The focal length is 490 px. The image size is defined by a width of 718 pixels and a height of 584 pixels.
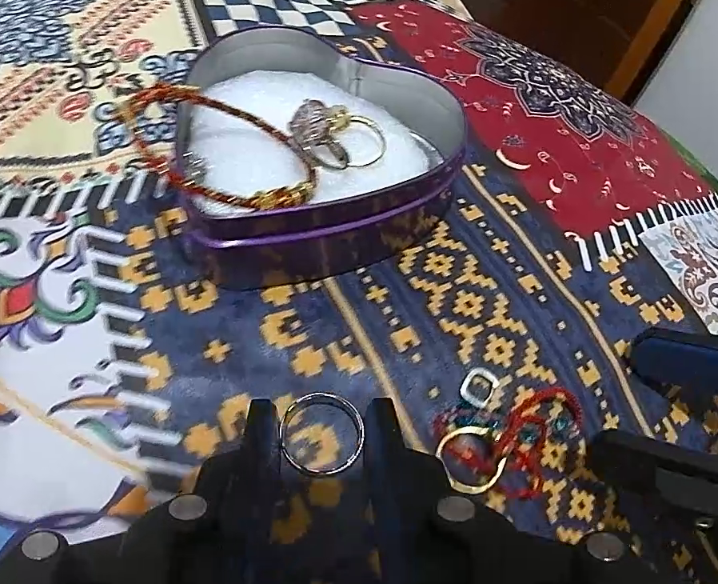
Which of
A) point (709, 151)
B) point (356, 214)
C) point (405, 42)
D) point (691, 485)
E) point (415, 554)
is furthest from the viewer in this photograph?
point (709, 151)

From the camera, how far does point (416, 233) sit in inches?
6.34

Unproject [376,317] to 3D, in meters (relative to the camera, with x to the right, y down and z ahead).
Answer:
(0.005, 0.008, 0.148)

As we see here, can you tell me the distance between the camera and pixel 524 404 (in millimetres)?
136

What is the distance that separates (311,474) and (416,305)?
6.1cm

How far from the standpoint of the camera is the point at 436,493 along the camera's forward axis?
8.6 centimetres

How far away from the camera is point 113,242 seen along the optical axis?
5.76 inches

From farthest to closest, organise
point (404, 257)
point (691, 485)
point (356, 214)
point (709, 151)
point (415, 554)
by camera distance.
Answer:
point (709, 151)
point (404, 257)
point (356, 214)
point (691, 485)
point (415, 554)

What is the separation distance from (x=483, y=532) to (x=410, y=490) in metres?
0.02

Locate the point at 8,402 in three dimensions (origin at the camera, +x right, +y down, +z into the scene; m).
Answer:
(-0.095, 0.030, 0.107)

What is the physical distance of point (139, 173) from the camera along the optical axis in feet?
0.53

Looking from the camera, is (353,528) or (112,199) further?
(112,199)

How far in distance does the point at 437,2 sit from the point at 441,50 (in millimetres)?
184

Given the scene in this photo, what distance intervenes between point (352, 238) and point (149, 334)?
0.215 feet

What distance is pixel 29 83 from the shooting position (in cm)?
15.7

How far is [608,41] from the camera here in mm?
1452

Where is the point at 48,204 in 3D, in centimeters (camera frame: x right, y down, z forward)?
(-10.7, -3.0, 14.3)

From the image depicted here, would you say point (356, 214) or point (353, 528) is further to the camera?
point (356, 214)

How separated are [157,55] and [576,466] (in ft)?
0.74

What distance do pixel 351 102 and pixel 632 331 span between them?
0.13 meters

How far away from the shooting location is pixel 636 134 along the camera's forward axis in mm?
238

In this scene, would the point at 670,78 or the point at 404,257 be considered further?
the point at 670,78

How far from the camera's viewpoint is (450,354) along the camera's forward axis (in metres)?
0.14
